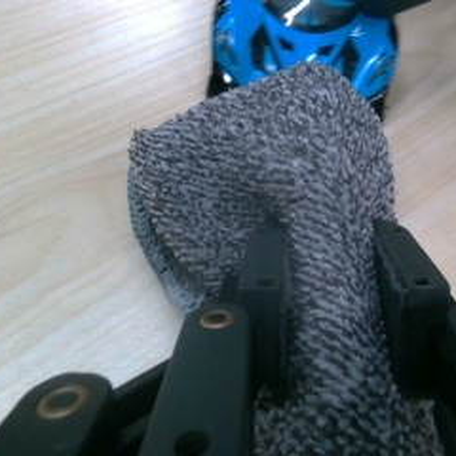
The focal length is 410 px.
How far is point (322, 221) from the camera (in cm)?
7.9
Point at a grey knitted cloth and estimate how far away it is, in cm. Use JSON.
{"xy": [274, 152], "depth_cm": 8.5}
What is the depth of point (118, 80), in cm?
15.5
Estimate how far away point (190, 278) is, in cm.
9.3
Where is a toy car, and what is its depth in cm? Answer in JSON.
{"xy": [274, 33], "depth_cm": 14.5}
